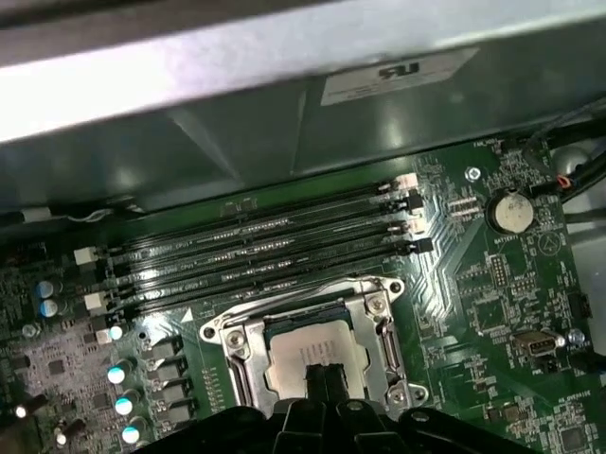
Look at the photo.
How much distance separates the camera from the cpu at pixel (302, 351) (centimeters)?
Close to 17.9 cm.

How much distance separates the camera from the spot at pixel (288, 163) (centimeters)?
Close to 14.9 cm.

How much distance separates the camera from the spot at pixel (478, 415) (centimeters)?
Close to 19.2 cm.

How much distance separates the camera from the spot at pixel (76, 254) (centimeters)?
Close to 16.4 cm.

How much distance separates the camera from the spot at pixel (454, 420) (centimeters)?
Close to 10.2 cm.

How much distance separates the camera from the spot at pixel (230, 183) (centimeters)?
Close to 16.7 cm.

